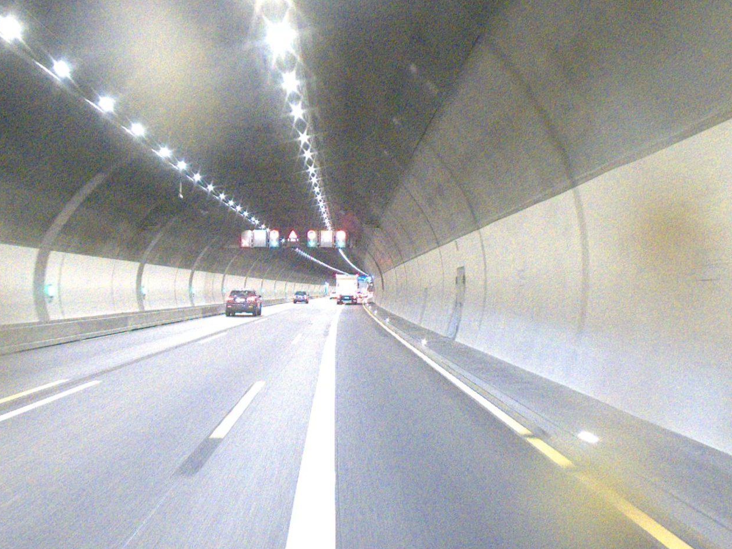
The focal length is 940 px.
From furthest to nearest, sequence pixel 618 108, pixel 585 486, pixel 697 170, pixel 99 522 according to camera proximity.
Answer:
pixel 618 108
pixel 697 170
pixel 585 486
pixel 99 522

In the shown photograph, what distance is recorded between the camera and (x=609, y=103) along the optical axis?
12032 millimetres

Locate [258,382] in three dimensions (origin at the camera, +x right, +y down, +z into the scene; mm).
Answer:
(-1781, 1707, 15586)

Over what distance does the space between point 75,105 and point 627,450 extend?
26.0 metres

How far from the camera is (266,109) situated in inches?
1393

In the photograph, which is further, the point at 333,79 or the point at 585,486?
the point at 333,79

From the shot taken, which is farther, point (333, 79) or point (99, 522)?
point (333, 79)

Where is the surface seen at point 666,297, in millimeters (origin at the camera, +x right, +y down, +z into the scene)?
(3536, 261, 11123)

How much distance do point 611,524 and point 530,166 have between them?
1119 centimetres

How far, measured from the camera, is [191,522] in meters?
6.37

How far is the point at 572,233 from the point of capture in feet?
51.2

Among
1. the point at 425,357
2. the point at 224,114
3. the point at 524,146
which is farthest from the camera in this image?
the point at 224,114

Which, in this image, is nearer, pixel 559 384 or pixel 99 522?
pixel 99 522

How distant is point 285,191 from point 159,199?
16341 mm

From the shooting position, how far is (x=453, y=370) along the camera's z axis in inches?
722

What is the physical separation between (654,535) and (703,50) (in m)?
4.79

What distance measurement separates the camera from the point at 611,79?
11.4m

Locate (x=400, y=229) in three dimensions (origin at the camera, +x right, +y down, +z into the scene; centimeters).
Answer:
(169, -211, 4626)

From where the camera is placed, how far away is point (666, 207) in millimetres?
11077

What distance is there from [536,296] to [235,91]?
59.7ft

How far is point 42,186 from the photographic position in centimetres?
3578

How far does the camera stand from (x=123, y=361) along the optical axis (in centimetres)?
2048

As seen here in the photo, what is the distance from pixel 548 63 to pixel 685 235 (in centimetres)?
365
